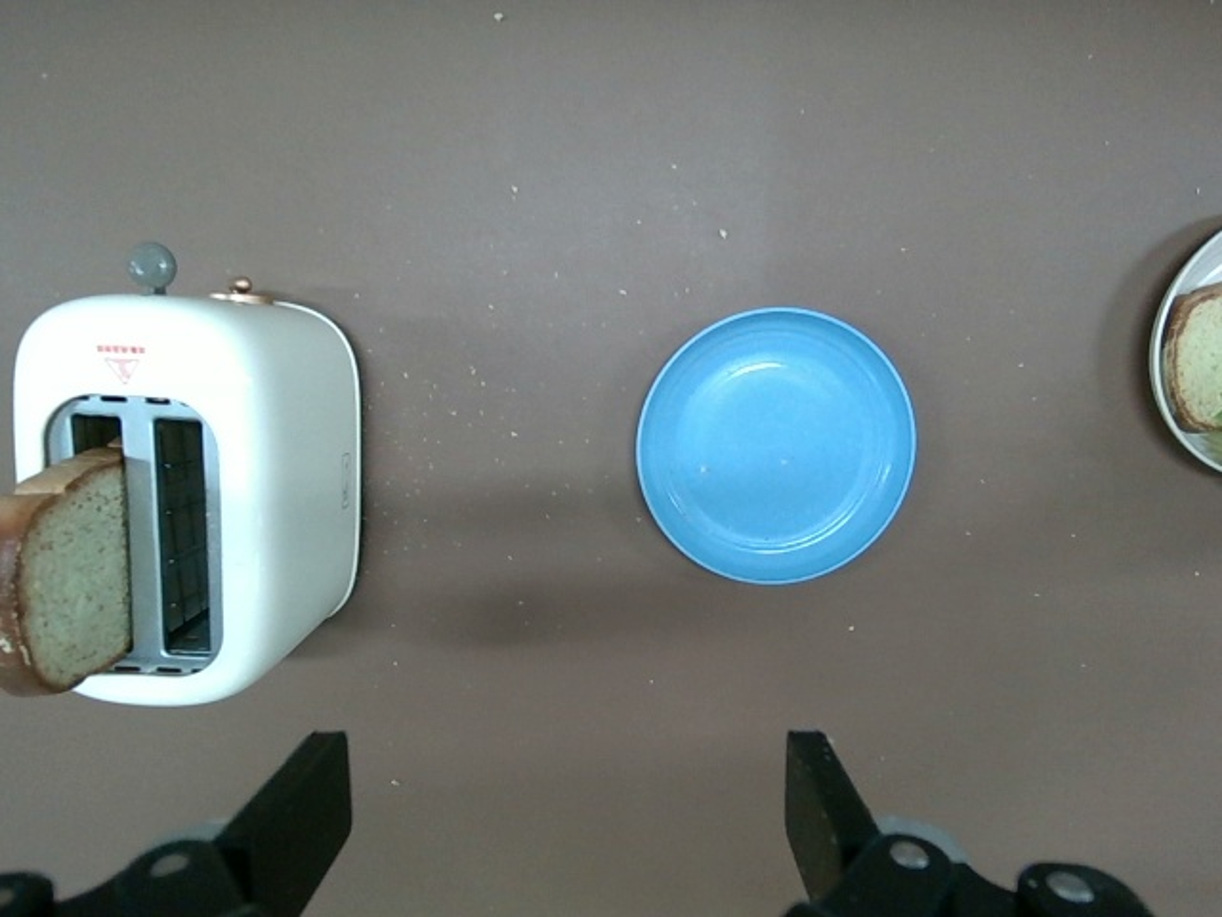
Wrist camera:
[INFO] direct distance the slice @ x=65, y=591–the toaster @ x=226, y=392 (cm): 12
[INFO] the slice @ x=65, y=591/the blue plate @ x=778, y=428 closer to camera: slice
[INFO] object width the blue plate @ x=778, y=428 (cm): 20
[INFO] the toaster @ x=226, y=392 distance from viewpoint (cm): 37
